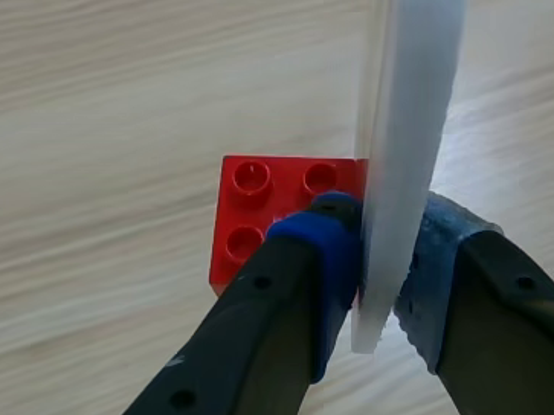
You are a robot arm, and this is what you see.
Work out how far the spot at pixel (406, 369) is from the camera's viewpoint. (Unit: cm) -> 21.4 cm
Work out how far the spot at pixel (284, 171) is from the camera's viewpoint. (Unit: cm) -> 15.1 cm
Work out how far the spot at pixel (432, 301) is from the camera's viewpoint. (Unit: cm) -> 10.9 cm
Work out how far the spot at pixel (260, 87) is from the camera's viewpoint. (Unit: cm) -> 27.9 cm
